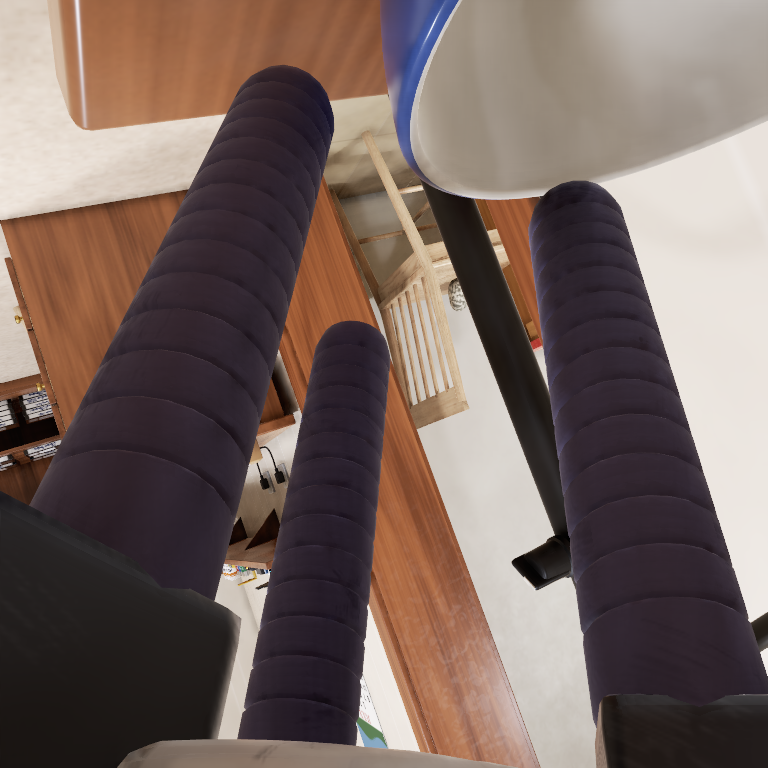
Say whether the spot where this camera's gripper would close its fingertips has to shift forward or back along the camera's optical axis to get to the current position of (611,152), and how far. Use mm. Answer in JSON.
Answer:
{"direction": "forward", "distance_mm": 41}

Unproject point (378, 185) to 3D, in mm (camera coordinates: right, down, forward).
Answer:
(-20, -720, 2500)

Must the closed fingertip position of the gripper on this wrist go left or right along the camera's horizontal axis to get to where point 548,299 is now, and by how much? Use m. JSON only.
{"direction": "right", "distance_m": 0.021}

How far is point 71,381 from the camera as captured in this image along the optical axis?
177.9 cm

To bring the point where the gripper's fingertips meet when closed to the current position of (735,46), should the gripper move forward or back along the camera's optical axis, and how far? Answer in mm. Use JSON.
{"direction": "forward", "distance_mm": 37}

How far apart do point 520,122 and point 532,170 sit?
0.012 meters

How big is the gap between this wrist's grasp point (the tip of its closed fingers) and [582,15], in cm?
7.9

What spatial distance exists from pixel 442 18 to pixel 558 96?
10.0 centimetres

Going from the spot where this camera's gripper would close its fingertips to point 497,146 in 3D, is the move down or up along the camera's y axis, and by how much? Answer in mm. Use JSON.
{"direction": "up", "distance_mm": 23}

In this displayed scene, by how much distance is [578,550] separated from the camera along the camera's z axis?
3.08 inches

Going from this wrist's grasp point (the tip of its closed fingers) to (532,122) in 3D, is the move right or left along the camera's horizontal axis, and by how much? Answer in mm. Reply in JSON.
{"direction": "right", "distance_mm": 32}

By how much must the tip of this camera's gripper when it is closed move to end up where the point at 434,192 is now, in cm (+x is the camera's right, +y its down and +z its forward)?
(2.1, -6.2, 20.2)

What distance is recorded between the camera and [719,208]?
25.48 inches

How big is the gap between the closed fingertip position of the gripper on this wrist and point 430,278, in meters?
1.901

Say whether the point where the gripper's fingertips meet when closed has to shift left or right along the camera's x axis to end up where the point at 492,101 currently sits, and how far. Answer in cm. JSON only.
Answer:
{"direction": "right", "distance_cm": 2.1}

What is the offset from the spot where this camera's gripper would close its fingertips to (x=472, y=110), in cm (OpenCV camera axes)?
(1.5, -2.9, 1.7)

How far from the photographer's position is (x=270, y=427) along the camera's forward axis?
1.919m

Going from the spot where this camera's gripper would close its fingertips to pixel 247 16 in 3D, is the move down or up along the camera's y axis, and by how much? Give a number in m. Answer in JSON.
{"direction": "up", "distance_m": 0.061}

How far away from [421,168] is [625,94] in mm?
83

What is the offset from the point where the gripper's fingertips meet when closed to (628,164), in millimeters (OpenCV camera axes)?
(59, -25, 42)
